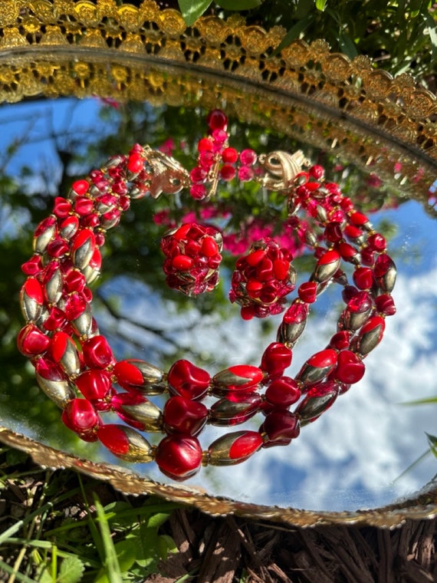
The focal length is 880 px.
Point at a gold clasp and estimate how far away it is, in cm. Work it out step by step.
Position in the image: (281, 169)
Endpoints: (260, 182), (303, 155)
Size in pixels = √((303 − 260)² + (182 − 155)²) = 51 px
Real size ≈ 2.4 cm
Distance = focal length × real size ÷ size in pixels = 880 × 2.4 ÷ 51 = 41.4 cm
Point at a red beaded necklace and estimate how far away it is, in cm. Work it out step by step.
Position in the image: (195, 272)
Endpoints: (24, 352), (392, 260)
Size in pixels = √((392 − 24)² + (352 − 260)²) = 379 px
Real size ≈ 14.9 cm
Distance = focal length × real size ÷ size in pixels = 880 × 14.9 ÷ 379 = 34.6 cm
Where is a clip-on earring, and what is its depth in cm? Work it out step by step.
Position in the image: (263, 280)
Endpoints: (248, 319), (276, 242)
Size in pixels = √((276 − 248)² + (319 − 242)²) = 82 px
Real size ≈ 3.3 cm
Distance = focal length × real size ÷ size in pixels = 880 × 3.3 ÷ 82 = 35.4 cm
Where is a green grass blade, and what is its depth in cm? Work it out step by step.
Position in the image: (107, 545)
Endpoints: (96, 495), (116, 582)
Size in pixels = √((116 − 96)² + (582 − 495)²) = 89 px
Real size ≈ 3.0 cm
Distance = focal length × real size ÷ size in pixels = 880 × 3.0 ÷ 89 = 29.7 cm
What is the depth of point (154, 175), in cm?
39.5
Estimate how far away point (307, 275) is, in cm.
37.1
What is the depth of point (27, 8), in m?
0.41
